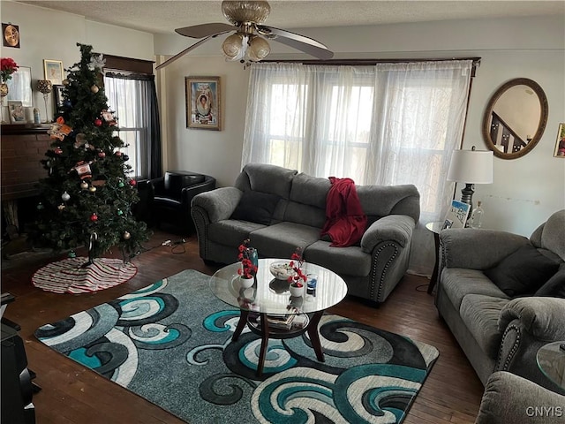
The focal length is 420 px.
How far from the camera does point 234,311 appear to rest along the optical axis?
137 inches

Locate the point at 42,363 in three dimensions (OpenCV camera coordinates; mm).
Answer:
(-1537, 971, 2693)

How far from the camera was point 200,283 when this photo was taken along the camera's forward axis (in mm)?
3977

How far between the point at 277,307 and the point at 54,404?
1.36 meters

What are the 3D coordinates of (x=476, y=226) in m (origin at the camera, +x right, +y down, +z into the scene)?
(1.88, 0.14, 4.08)

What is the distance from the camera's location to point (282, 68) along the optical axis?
485 cm

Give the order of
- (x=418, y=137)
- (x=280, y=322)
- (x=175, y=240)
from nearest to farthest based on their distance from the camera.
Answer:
(x=280, y=322) → (x=418, y=137) → (x=175, y=240)

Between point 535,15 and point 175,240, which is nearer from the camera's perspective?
point 535,15

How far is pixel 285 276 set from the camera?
2.87 m

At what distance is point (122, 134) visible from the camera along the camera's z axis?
547cm

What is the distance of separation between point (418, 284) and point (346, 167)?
1.47 m

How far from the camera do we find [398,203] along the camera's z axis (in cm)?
412

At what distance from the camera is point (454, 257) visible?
10.8 feet

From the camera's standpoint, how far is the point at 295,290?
2703 mm

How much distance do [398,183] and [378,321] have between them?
1.62 m

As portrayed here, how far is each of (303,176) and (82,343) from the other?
8.82ft

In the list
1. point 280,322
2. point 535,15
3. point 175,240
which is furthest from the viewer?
point 175,240

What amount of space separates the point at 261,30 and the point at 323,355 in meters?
2.11

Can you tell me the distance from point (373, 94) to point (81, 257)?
354cm

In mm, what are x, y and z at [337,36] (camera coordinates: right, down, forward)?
(592, -1880, 4504)

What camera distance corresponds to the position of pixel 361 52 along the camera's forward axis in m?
4.43

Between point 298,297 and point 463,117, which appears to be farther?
point 463,117

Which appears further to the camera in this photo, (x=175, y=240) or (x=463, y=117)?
(x=175, y=240)
